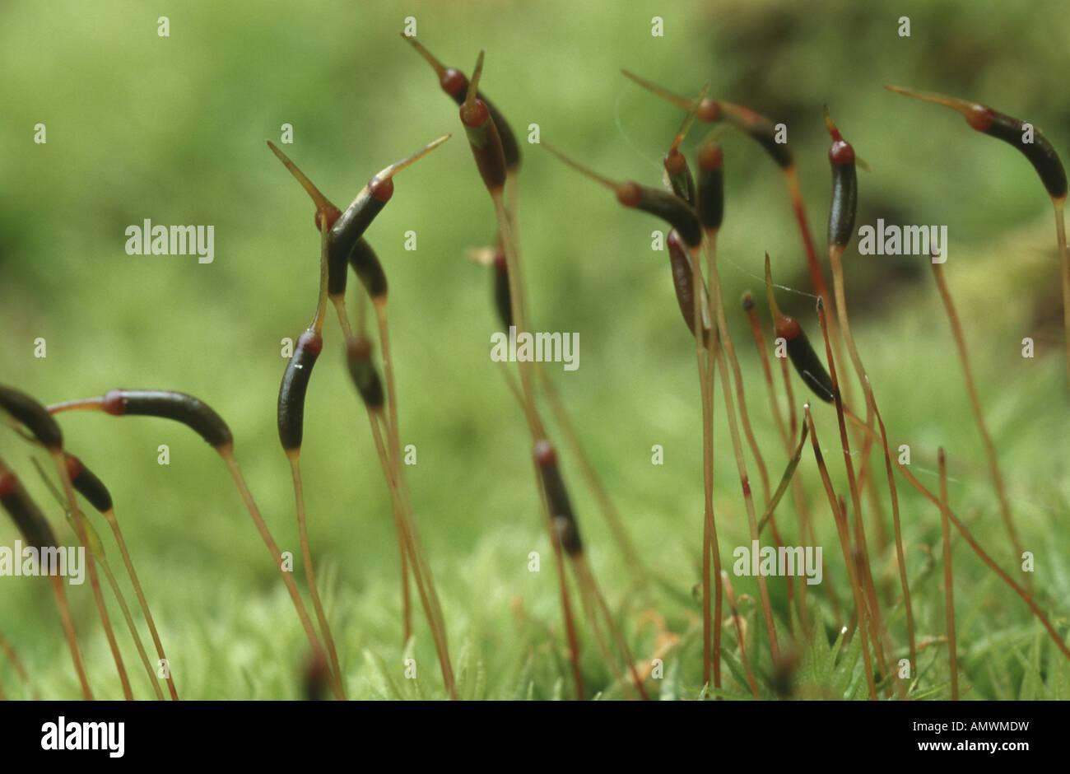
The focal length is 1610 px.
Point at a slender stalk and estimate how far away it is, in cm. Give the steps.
Position in the image: (533, 421)
Edges: (499, 189), (580, 695)
Span in pixels = sqrt((580 - 499)^2 + (695 - 189)^2) = 512 px
Real span ≈ 1.4 cm
Depth = focal length * real span / span in pixels = 1610 * 1.4 / 512 = 4.4 cm
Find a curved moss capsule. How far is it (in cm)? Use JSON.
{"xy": [728, 117], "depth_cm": 4.4}
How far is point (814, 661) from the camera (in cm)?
4.7
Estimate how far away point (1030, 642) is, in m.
0.05
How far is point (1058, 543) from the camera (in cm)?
5.7
